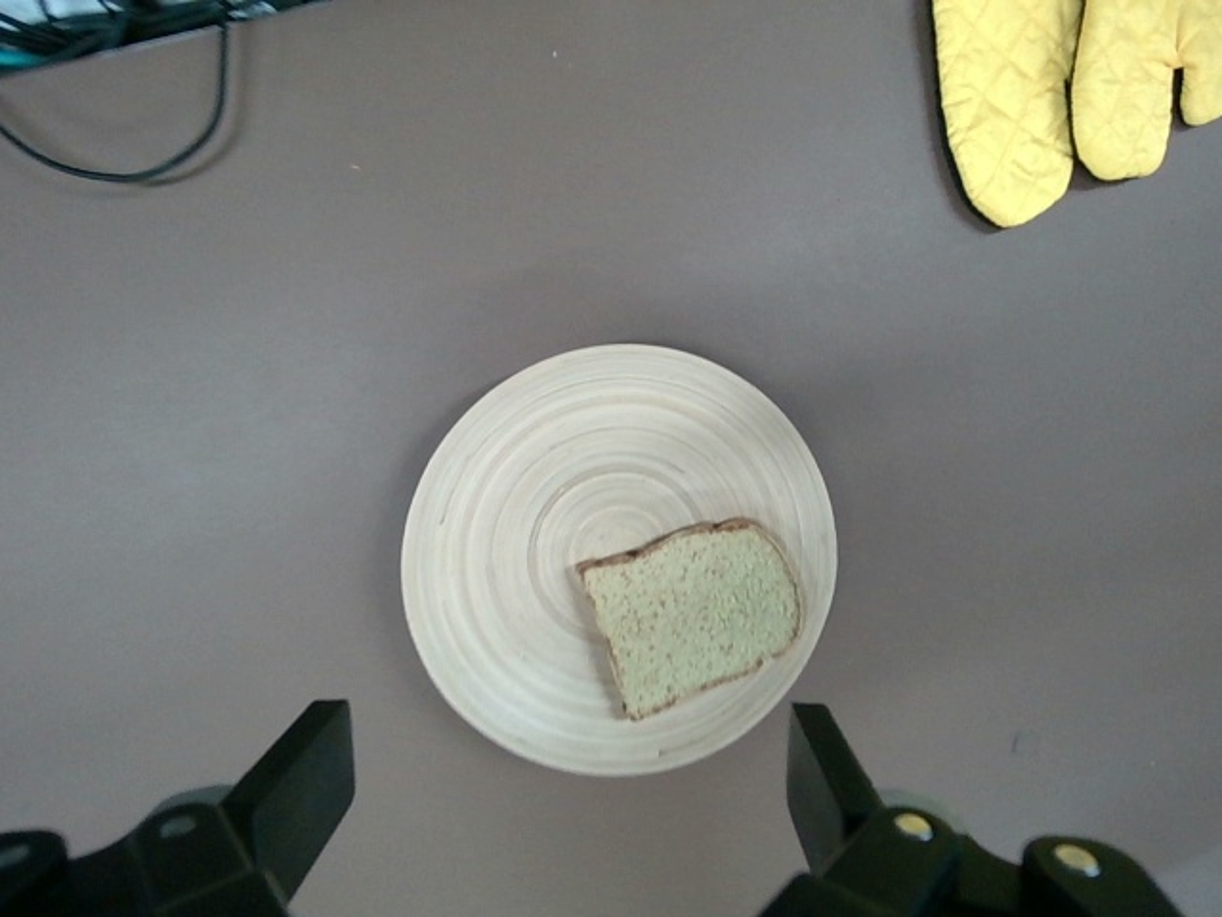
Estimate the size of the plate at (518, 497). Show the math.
Real span ~ 30.8 cm
Edges: (521, 757), (716, 365)
Apparent span = sqrt((716 - 521)**2 + (757 - 365)**2) = 438 px
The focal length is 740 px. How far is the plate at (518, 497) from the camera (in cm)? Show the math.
Distance from the camera = focal length * real span / apparent span = 740 * 30.8 / 438 = 52.0 cm
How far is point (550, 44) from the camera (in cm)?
50.3
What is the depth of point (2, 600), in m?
0.48
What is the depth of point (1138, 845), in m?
0.65
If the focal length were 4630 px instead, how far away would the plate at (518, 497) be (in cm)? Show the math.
Distance from the camera = focal length * real span / apparent span = 4630 * 30.8 / 438 = 325.6 cm
